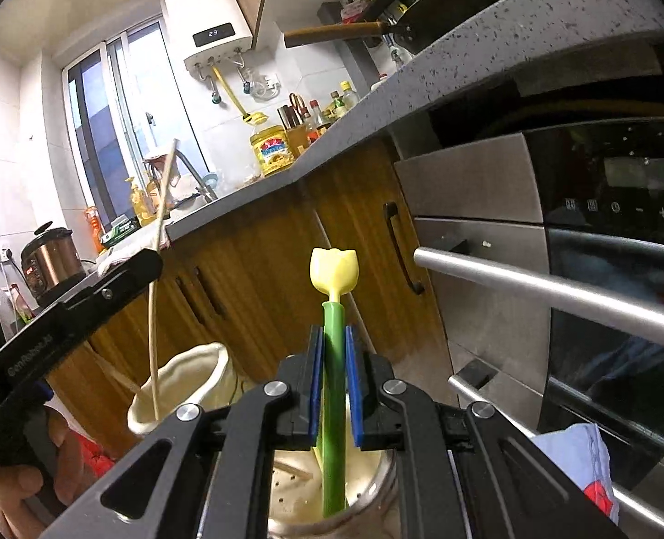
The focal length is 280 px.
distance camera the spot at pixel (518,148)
About 16.6 cm.
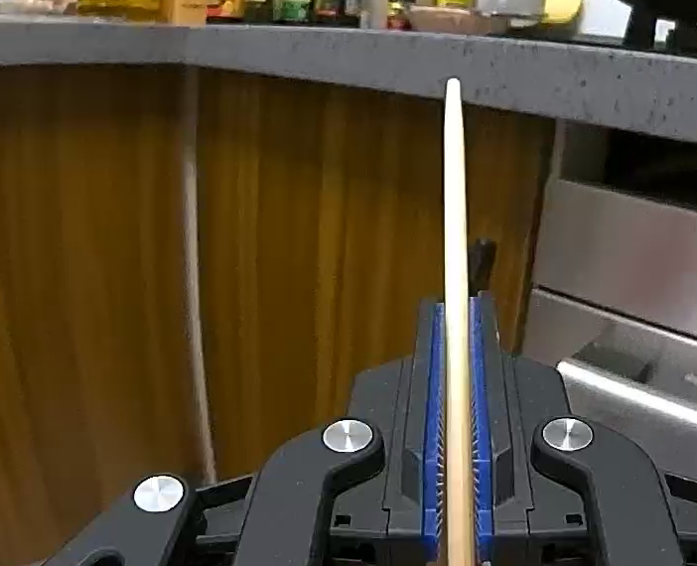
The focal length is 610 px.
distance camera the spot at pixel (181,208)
About 74.9 cm.
